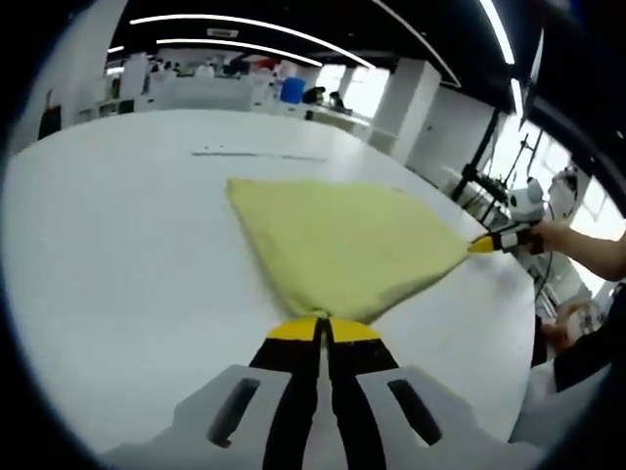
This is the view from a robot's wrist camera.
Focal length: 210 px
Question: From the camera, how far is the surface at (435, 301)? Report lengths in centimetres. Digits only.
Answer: 19.9

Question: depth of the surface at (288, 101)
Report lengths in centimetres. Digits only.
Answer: 225.0

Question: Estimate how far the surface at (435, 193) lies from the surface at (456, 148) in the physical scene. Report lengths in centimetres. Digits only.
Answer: 442.3

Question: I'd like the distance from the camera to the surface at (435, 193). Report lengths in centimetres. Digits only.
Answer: 60.6

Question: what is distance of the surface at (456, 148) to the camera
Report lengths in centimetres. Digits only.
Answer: 369.9

